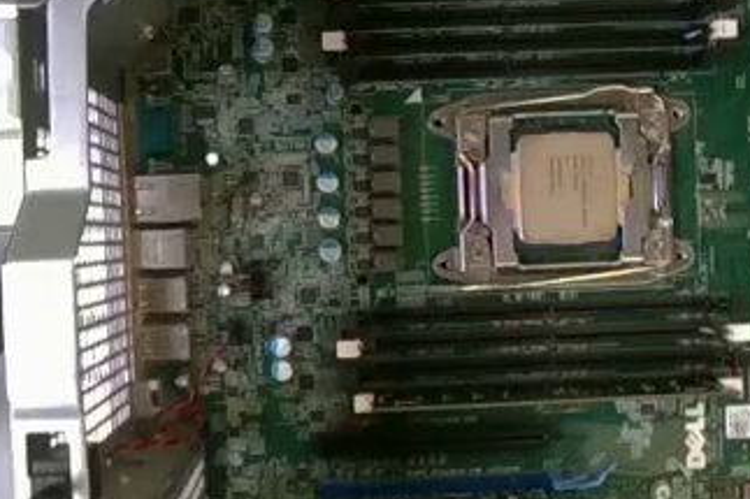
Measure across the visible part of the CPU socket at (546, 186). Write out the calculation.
Physical size ≈ 8.2 cm
Edge pixels: (459, 188), (670, 184)
Apparent size = √((670 − 459)² + (188 − 184)²) = 211 px
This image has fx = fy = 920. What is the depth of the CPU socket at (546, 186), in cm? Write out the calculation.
Depth = focal length × physical size ÷ apparent size = 920 × 8.2 ÷ 211 = 35.8 cm
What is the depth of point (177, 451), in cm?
31.5
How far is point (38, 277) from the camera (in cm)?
20.7
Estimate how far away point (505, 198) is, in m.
0.351
